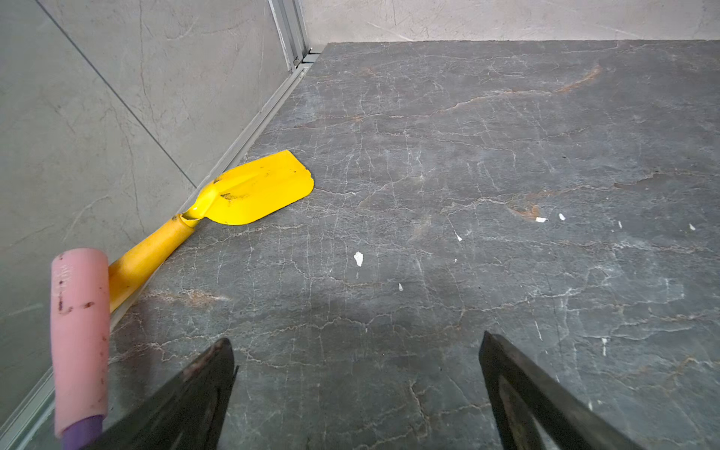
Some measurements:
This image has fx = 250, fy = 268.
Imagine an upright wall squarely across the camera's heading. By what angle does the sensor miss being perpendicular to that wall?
35 deg
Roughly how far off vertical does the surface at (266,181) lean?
74 deg
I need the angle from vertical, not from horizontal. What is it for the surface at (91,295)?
27 deg
